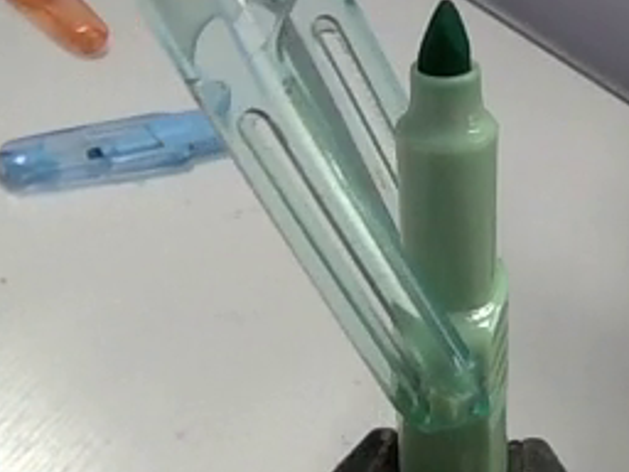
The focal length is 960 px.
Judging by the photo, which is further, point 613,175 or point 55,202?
point 613,175

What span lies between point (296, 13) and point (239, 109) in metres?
0.01

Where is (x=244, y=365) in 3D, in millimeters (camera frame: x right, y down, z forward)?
(-28, 53, 402)

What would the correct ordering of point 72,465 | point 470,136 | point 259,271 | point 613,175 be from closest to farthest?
point 470,136, point 72,465, point 259,271, point 613,175

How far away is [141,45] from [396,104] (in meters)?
0.43

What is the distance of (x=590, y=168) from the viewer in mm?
582

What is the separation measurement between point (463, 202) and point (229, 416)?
29.2 centimetres

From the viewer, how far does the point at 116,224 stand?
0.43 m

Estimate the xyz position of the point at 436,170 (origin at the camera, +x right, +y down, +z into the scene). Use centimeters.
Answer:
(1.3, -0.7, 10.2)

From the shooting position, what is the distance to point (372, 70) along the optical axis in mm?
104

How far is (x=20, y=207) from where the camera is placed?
0.42 meters

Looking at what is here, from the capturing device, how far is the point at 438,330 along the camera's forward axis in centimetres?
10.8

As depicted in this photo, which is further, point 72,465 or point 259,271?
point 259,271

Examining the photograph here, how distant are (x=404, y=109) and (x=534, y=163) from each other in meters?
0.47

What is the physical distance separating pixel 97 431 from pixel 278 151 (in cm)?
28.8

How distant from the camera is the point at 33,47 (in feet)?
1.62

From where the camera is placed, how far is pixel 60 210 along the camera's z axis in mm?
429

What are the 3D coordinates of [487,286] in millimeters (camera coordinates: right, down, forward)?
(20, 6, 110)

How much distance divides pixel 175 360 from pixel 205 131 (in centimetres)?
12.4

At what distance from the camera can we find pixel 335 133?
9.9 cm

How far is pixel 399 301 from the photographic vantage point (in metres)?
0.11

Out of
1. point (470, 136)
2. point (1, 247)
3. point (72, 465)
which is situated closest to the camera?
point (470, 136)

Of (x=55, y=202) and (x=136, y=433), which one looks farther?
(x=55, y=202)
